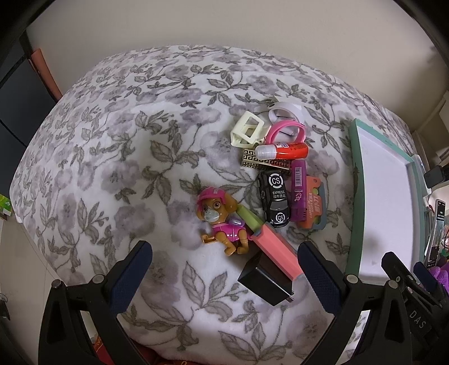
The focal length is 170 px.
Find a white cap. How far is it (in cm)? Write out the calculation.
Location: (264, 151)
Endpoints: (254, 152), (276, 151)
Size in pixels = √((276 − 254)² + (152 − 151)²) = 22 px
Physical size ≈ 2.7 cm
Distance = focal length × physical size / size in pixels = 170 × 2.7 / 22 = 20.9 cm
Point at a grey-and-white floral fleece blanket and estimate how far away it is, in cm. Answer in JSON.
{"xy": [114, 169], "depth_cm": 23.2}
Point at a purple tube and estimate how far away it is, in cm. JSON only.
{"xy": [298, 165], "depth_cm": 20.3}
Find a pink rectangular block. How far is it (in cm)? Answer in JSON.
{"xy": [275, 246], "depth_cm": 16.0}
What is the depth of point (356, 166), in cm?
22.0
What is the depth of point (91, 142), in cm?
25.5
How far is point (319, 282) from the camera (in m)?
0.073
